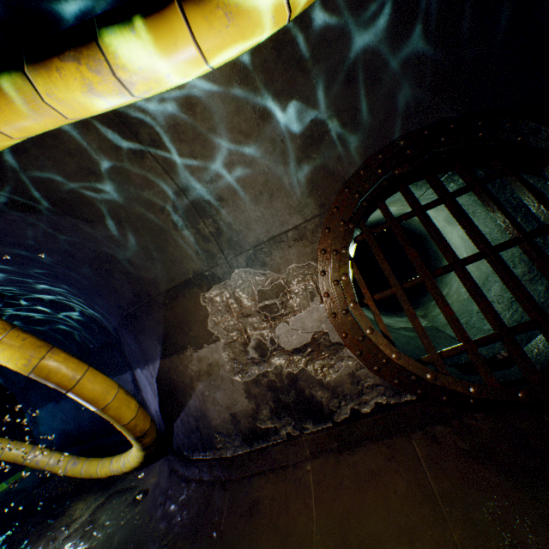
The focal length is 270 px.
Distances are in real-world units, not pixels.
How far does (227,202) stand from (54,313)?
6.51 meters

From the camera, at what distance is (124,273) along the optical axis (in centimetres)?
398

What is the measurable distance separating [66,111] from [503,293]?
18.7ft

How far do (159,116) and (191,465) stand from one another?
4731mm

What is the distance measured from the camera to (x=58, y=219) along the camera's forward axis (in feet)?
11.1

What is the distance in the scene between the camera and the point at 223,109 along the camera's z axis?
2.78 metres

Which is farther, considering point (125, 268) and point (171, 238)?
point (125, 268)

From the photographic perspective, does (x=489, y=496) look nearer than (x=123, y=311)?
Yes

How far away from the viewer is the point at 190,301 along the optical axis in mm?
3898

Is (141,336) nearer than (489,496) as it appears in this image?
No

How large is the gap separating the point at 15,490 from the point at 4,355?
27.9 feet

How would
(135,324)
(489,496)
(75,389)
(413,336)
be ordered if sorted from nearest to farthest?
(489,496) < (75,389) < (135,324) < (413,336)

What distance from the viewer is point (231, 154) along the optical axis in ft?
10.2

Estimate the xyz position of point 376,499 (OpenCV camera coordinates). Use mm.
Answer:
(1032, 2286, 2787)

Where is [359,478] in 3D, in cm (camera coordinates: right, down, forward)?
(94, 225, 303)

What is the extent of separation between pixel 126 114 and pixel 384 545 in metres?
4.57

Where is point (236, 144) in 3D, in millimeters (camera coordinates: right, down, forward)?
(-422, -1437, 3035)

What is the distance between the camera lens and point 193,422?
13.7 feet

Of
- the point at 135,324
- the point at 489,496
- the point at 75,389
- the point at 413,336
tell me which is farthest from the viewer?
the point at 413,336

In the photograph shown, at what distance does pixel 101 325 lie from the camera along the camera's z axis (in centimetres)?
697

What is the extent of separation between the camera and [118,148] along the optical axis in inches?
113

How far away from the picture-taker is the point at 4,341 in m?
3.30

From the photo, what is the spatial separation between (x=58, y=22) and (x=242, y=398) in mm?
4059
